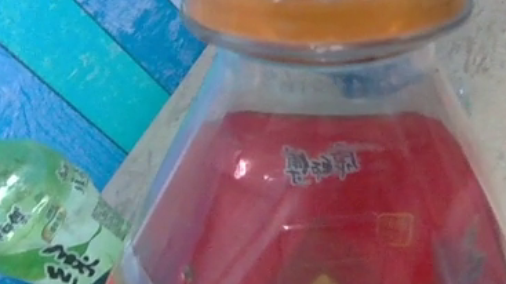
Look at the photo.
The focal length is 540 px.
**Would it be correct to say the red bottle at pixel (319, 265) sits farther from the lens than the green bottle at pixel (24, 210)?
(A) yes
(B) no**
B

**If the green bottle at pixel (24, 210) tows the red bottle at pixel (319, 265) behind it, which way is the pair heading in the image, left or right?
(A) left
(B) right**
A

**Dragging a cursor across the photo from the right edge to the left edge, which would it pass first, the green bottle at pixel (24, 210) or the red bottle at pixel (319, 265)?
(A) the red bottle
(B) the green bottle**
A

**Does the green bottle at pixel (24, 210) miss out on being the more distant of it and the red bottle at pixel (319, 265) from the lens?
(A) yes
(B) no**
B

